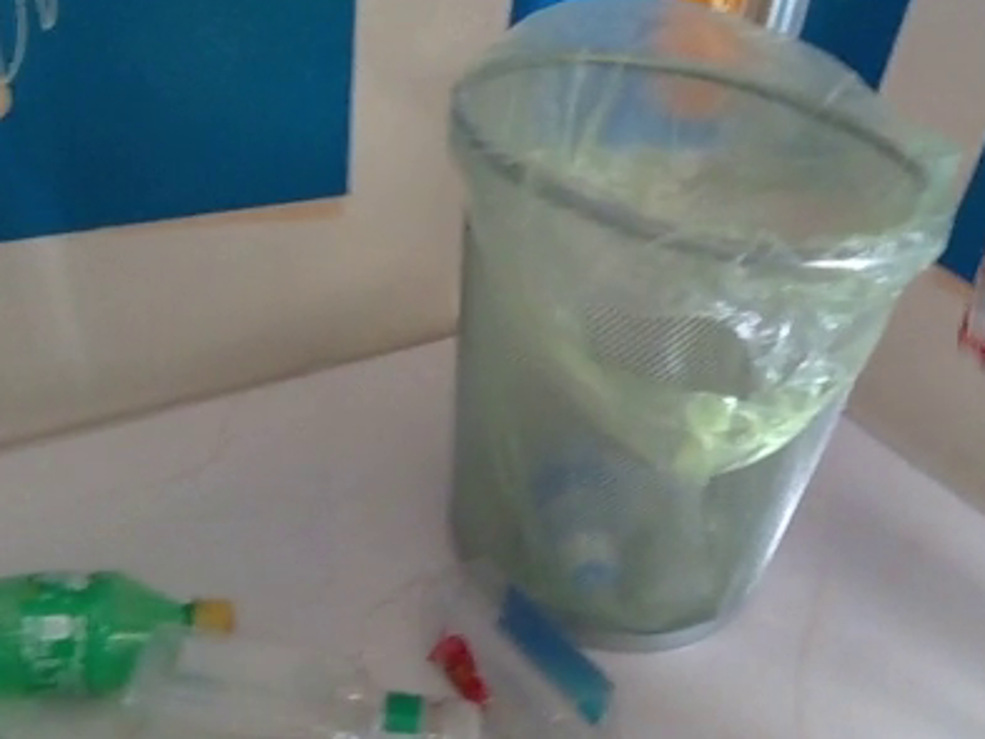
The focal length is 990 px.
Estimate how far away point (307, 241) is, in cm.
72.1
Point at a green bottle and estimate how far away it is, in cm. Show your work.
Location: (38, 632)
Edges: (38, 575), (45, 690)
Span in pixels = sqrt((45 - 38)^2 + (690 - 575)^2) = 115 px
Real span ≈ 5.5 cm
Distance from the camera = focal length * real span / span in pixels = 990 * 5.5 / 115 = 47.3 cm
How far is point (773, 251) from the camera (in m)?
0.416
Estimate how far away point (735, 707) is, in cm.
58.3
